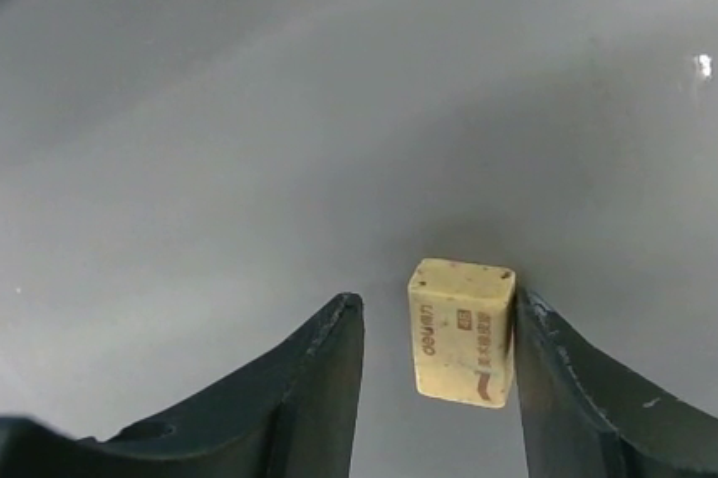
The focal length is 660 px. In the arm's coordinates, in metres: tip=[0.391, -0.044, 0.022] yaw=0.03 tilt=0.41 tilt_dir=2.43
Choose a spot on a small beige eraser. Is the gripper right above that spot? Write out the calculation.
Small beige eraser: at (460, 301)
Going straight down, the gripper lands at: (437, 310)
Offset right in the image ≈ 0.007 m
Offset up in the image ≈ 0.009 m
Image right, in the arm's axes = (cos(yaw), sin(yaw)) = (cos(0.03), sin(0.03)) = (1.000, 0.030)
Image up, in the arm's axes = (-sin(yaw), cos(yaw)) = (-0.030, 1.000)
Move = offset right × image right + offset up × image up = 0.007 × (1.000, 0.030) + 0.009 × (-0.030, 1.000) = (0.007, 0.009) m
Goal = tip + move = (0.391, -0.044) + (0.007, 0.009) = (0.398, -0.035) m
Length of the move = √(0.007² + 0.009²) = 0.011 m
Lined up (within 0.02 m)? 0.011 < 0.02, so yes
